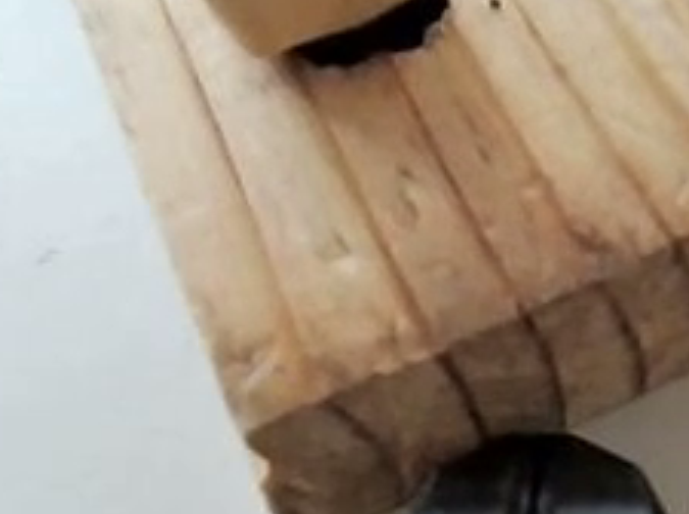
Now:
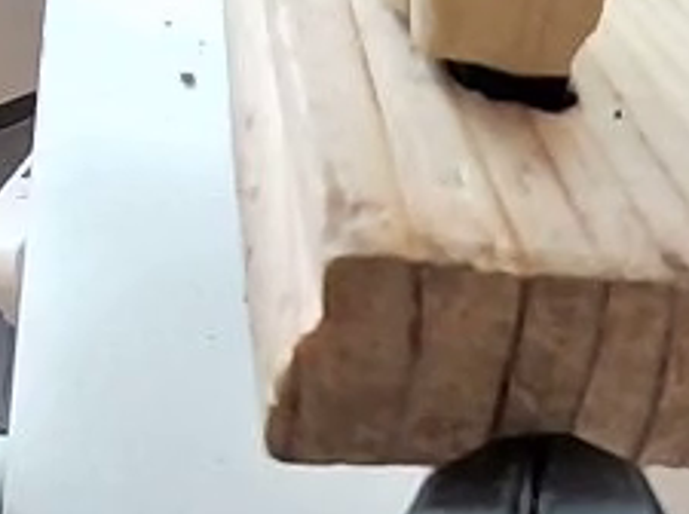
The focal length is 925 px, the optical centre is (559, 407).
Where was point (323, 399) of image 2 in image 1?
on the gripper
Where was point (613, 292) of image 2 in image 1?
moved
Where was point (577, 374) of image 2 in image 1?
moved
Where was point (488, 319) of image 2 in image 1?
moved
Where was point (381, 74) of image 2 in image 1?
moved
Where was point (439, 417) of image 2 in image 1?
on the gripper
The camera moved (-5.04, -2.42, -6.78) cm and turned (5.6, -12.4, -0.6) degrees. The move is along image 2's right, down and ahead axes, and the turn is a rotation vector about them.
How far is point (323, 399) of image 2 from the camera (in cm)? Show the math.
Same point in image 1: it moves with the camera, so can't triangulate
Depth ≈ 8.1 cm
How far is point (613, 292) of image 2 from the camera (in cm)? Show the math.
Same point in image 1: it moved, so can't triangulate
Depth ≈ 8.1 cm
